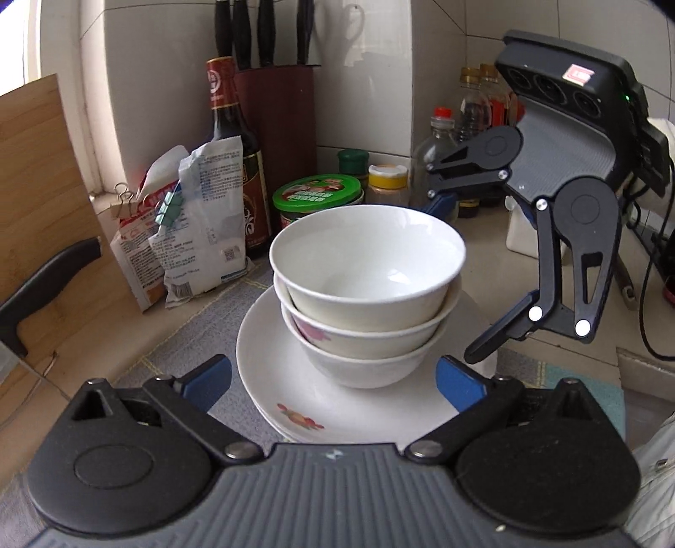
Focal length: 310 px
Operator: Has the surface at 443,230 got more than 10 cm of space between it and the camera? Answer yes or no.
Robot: yes
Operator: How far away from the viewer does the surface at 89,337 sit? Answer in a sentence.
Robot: That's 26.7 cm.
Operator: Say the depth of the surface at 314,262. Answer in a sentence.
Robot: The surface at 314,262 sits about 20.6 cm away.
